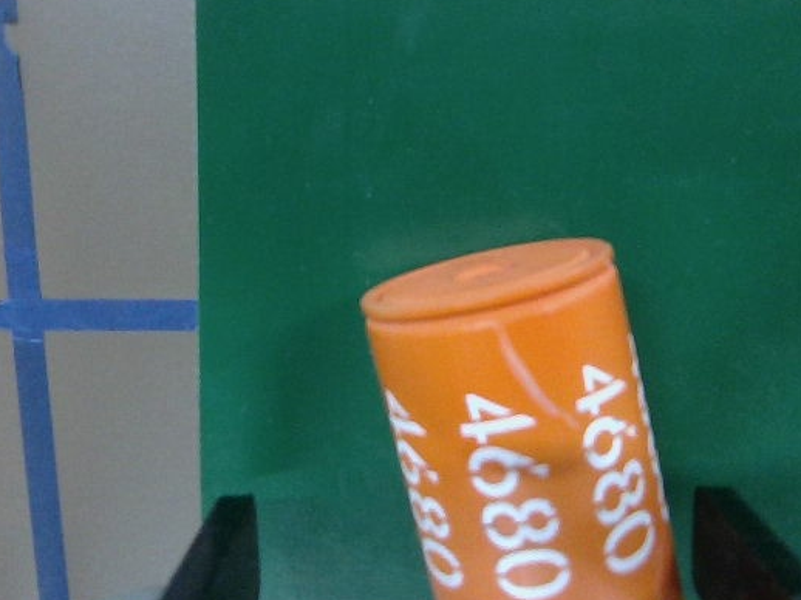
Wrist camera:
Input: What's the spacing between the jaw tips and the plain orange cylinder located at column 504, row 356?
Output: 5.6 centimetres
